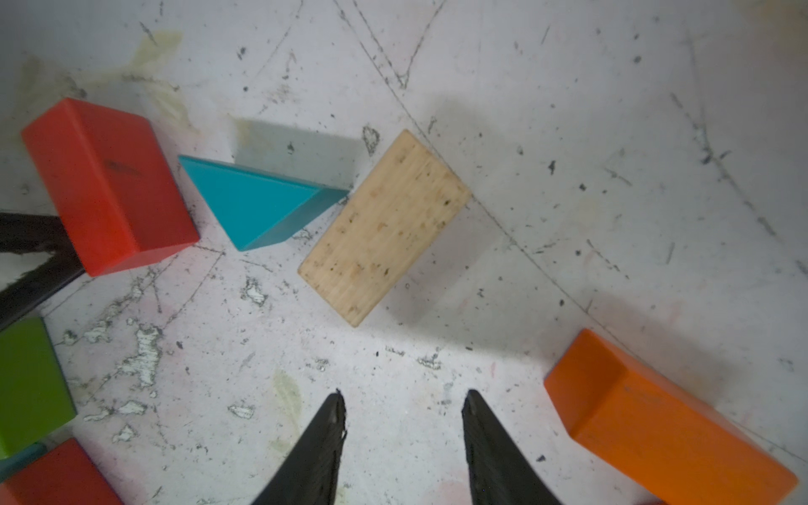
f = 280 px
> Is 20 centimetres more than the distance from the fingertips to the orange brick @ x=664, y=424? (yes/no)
yes
